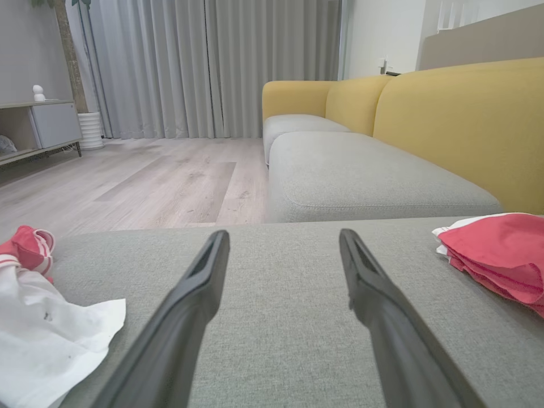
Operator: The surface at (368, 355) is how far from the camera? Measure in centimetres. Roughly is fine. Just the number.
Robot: 20
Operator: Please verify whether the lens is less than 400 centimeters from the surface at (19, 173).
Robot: Yes
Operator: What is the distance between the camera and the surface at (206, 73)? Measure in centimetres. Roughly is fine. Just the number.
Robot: 339
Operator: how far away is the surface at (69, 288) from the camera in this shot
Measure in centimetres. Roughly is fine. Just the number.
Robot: 29
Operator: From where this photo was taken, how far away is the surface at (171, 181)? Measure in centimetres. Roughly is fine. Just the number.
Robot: 189
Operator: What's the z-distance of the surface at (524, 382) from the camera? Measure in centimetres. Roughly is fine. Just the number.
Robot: 17
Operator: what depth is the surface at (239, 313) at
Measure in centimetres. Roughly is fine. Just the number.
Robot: 24
